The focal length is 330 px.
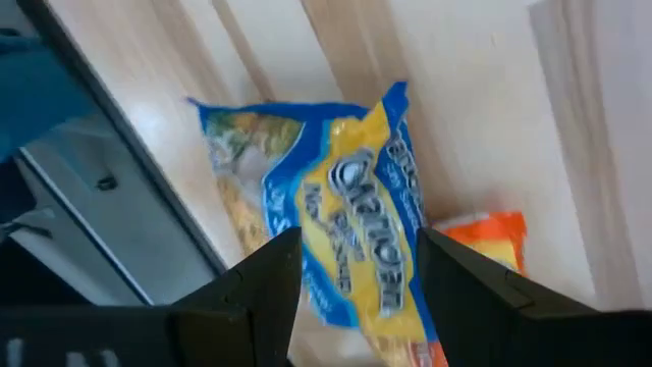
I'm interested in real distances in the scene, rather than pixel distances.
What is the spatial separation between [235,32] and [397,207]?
0.126 m

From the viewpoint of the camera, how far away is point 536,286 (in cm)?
6.6

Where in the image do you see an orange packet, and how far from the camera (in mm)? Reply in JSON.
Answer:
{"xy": [484, 240], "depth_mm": 164}

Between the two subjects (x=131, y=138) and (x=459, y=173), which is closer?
(x=459, y=173)

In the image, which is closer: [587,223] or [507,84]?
[507,84]

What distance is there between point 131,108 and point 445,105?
0.196 meters

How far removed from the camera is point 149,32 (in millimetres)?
187

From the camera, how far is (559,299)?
61 millimetres

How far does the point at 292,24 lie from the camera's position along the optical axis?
0.545 ft

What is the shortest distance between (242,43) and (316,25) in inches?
1.68

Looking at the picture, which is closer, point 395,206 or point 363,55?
point 395,206

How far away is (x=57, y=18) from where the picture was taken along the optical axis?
0.647 ft

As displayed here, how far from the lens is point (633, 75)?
0.461 feet

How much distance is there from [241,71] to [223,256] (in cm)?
14.5

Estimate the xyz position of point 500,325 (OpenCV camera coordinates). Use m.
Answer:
(0.031, 0.026, 0.061)

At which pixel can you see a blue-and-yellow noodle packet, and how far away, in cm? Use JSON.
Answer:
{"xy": [346, 234], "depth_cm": 14.6}

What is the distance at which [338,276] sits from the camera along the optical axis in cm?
15.7

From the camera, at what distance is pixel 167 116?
0.693 feet

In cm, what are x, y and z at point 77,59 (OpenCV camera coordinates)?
(-16.2, -8.0, 20.7)
